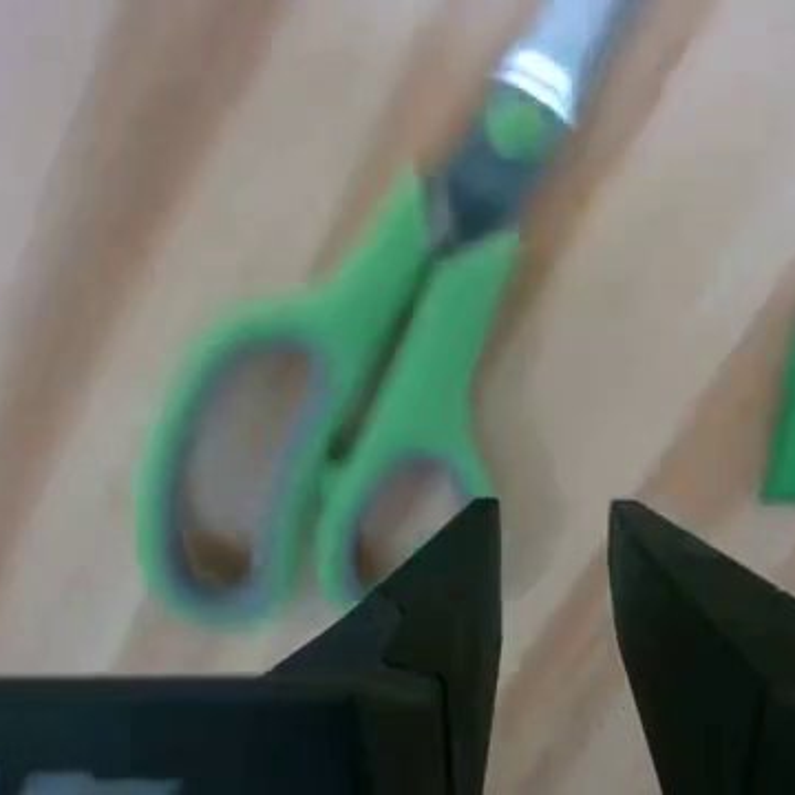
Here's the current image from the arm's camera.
Query: The green-handled scissors is to the right of the end effector, true? Reply YES or NO.
Result: NO
Query: If the end effector travels 5 centimeters straight along where it's pointed, does it stop short of the green-handled scissors? Reply YES or NO.
Result: NO
Query: in the cam frame, jaws up or down toward the green-handled scissors
Result: up
